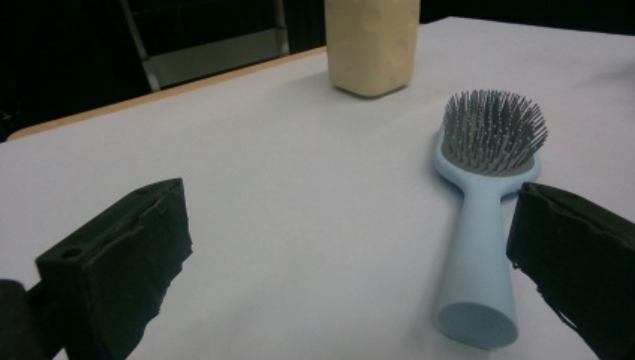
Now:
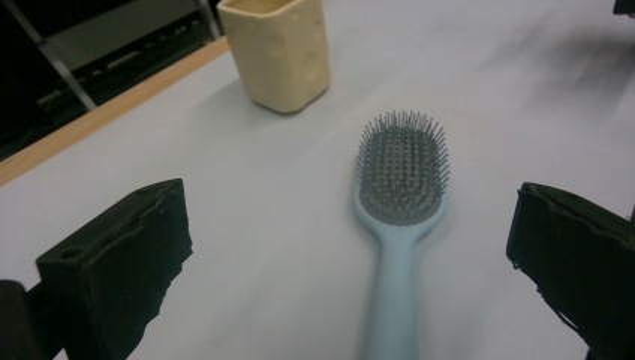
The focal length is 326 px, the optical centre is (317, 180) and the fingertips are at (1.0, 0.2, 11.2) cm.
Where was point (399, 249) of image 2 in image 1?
[484, 196]
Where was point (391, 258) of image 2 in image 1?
[475, 204]
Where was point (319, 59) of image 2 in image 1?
[407, 49]
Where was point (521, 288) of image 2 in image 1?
out of view
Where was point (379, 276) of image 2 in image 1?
[459, 225]
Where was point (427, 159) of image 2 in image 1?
[520, 125]
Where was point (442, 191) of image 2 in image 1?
[536, 153]
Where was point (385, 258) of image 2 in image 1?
[467, 205]
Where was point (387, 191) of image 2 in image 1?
[472, 144]
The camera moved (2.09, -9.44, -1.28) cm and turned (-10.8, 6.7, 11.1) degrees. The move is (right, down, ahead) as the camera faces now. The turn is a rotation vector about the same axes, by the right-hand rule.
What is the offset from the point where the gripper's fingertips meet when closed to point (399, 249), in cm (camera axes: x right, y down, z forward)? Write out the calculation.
In image 1: (484, 196)
Lens distortion: small
With the camera's turn undone = (484, 196) rotated by (10.8, -6.7, -11.1) degrees = (435, 107)
Shift in y = 107 - 249 = -142 px
Pixels from centre = 107 - 180 = -73 px
Depth = (focal length * move down - pixels from centre * move ahead) / shift = (326 * (-9.44) - (-73) * (-1.28)) / (-142) = (-3077.44 - 93.44) / (-142) = -3170.88 / (-142) = 22.3 cm
Right of the camera = (x - centre x) * depth / focal length = (399 - 317) * 22.3 / 326 = 5.6 cm
Down from the camera = (y - centre y) * depth / focal length = (249 - 180) * 22.3 / 326 = 4.7 cm
From the fingertips = (right, down, depth) - fingertips = (5.6, 4.7, 22.3) - (1.0, 0.2, 11.2) = (4.6, 4.5, 11.1) cm
Would closing now pinch that exact spot? no
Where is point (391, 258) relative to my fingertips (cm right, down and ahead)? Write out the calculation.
In image 1: (475, 204)
Lens distortion: small
With the camera's turn undone = (475, 204) rotated by (10.8, -6.7, -11.1) degrees = (428, 117)
Shift in y = 117 - 258 = -141 px
Pixels from centre = 117 - 180 = -63 px
Depth = (focal length * move down - pixels from centre * move ahead) / shift = (326 * (-9.44) - (-63) * (-1.28)) / (-141) = (-3077.44 - 80.64) / (-141) = -3158.08 / (-141) = 22.4 cm
Right of the camera = (x - centre x) * depth / focal length = (391 - 317) * 22.4 / 326 = 5.1 cm
Down from the camera = (y - centre y) * depth / focal length = (258 - 180) * 22.4 / 326 = 5.4 cm
From the fingertips = (right, down, depth) - fingertips = (5.1, 5.4, 22.4) - (1.0, 0.2, 11.2) = (4.1, 5.2, 11.2) cm
Would closing now pinch that exact spot? no
